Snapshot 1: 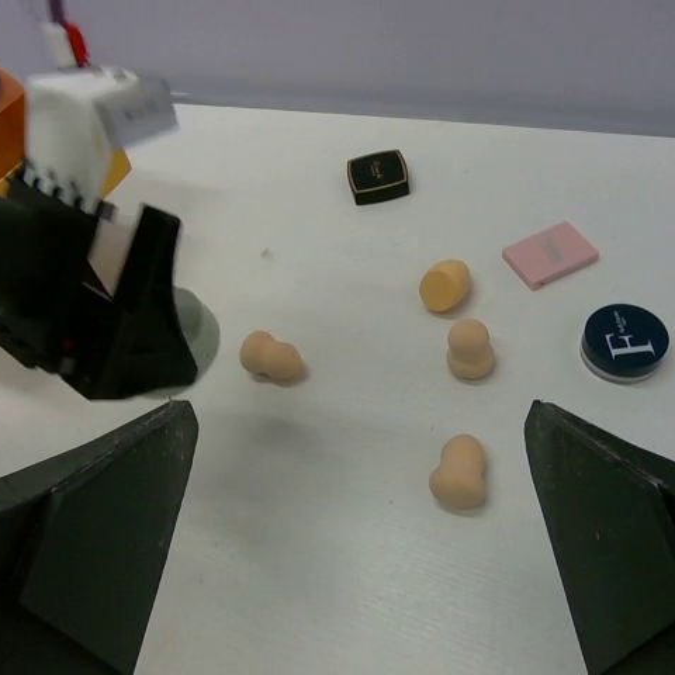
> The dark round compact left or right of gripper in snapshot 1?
Right
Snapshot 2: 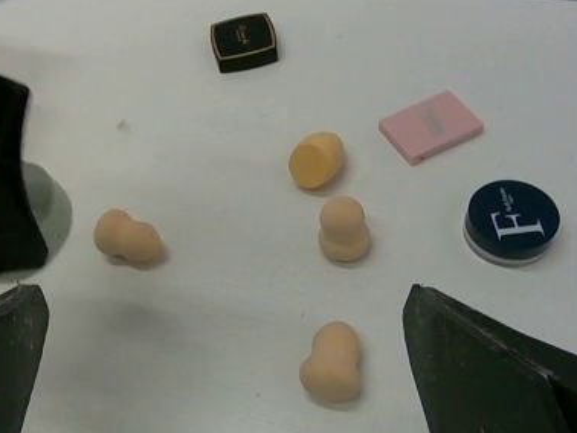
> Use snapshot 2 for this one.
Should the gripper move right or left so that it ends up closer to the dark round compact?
Right
